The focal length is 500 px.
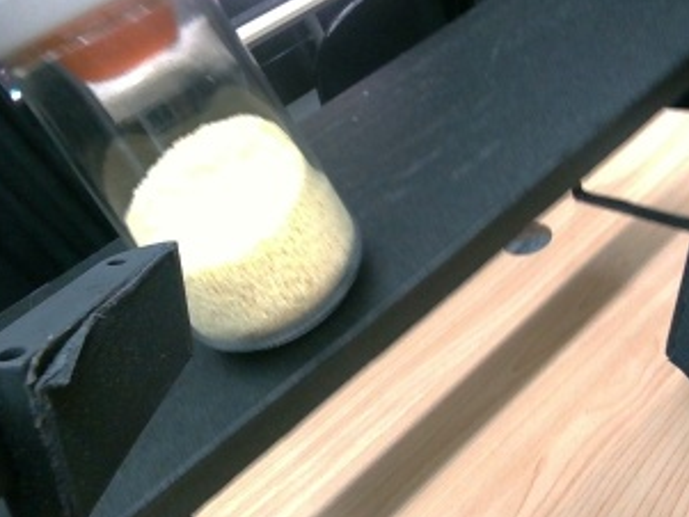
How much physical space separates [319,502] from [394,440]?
63 millimetres

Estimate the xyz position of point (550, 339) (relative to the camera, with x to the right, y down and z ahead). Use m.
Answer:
(0.147, 0.058, 0.342)

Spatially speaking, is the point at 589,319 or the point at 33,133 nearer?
the point at 589,319

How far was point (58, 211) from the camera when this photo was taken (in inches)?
83.67

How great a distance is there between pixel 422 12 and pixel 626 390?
110.2cm

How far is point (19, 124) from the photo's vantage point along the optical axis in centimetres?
211.3

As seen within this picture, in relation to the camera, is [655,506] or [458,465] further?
[458,465]

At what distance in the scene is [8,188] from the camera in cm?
215.7

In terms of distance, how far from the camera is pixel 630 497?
0.248m

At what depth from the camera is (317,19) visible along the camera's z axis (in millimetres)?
2445

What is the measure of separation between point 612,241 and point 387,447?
0.785 ft

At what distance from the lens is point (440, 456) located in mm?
314

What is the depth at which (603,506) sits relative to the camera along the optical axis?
25.1 cm

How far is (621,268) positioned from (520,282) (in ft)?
0.249

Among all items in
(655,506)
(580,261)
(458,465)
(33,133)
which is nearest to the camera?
(655,506)

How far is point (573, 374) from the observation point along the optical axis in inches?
12.36

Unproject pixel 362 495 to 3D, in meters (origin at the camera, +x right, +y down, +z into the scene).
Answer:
(0.012, 0.152, 0.318)

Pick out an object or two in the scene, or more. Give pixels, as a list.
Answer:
- raised shelf [497, 129]
- jar [234, 227]
